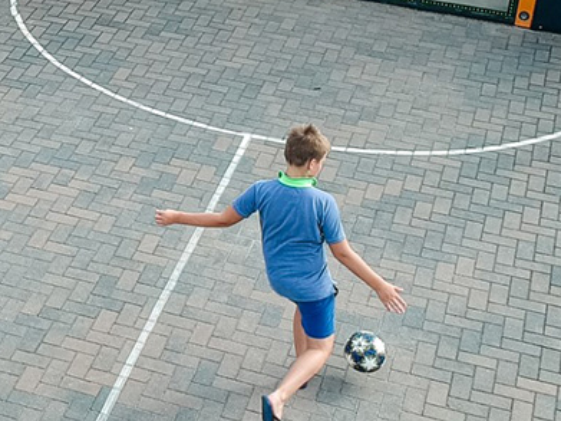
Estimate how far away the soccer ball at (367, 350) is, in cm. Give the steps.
Endpoints: (343, 353), (386, 353)
True size ~ 25.4 cm
Apparent size = 386 - 343 = 43 px
Focal length ~ 1360 px
Distance from the camera = focal length * true size / apparent size = 1360 * 25.4 / 43 = 803.3 cm
